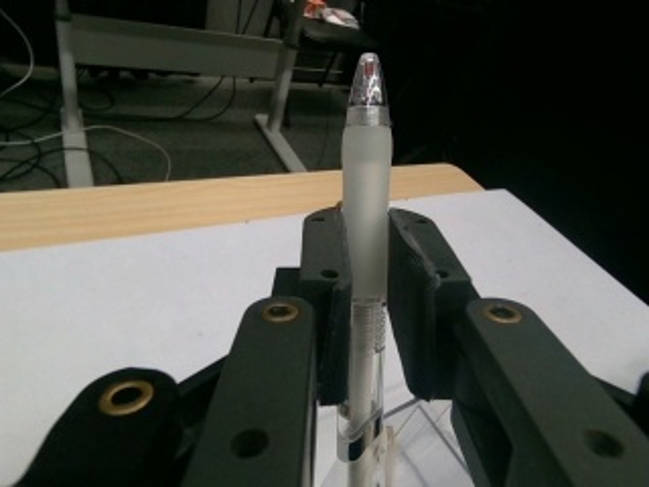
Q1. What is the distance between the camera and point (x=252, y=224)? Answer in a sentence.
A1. Point (x=252, y=224) sits 41.2 centimetres from the camera.

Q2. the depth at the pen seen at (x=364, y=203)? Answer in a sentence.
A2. The pen seen at (x=364, y=203) sits 10.0 centimetres from the camera.

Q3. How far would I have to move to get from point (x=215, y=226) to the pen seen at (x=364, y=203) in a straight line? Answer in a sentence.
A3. In the real scene, point (x=215, y=226) and the pen seen at (x=364, y=203) are separated by 31.6 centimetres, point to point.

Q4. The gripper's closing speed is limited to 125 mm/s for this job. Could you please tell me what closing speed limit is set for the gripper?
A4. 125 mm/s

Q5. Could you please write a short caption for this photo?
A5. Robot gripper around an upright pen

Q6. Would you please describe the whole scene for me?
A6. A black gripper has its two jaws on either side of an upright pen with a frosted grip and a shiny silver tip. Below is a white surface with a strip of pale wood along its far edge. In the dim background there are metal furniture legs and loose cables on the floor.

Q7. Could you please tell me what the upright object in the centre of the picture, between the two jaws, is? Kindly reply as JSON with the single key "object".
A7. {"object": "pen"}

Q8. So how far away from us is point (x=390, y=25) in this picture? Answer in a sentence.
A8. The camera depth at point (x=390, y=25) is 146.9 centimetres.

